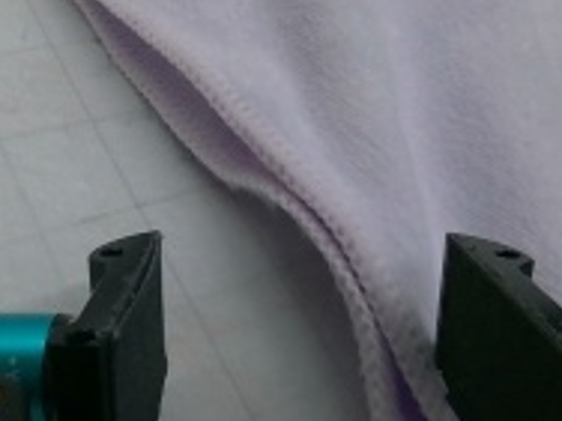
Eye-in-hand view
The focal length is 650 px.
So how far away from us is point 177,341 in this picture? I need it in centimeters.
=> 11.4cm.
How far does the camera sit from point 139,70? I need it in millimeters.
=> 143mm.
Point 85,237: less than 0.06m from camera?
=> No.
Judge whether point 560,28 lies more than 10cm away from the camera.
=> Yes.
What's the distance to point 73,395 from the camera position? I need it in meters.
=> 0.067m.
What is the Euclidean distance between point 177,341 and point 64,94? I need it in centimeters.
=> 6.2cm.
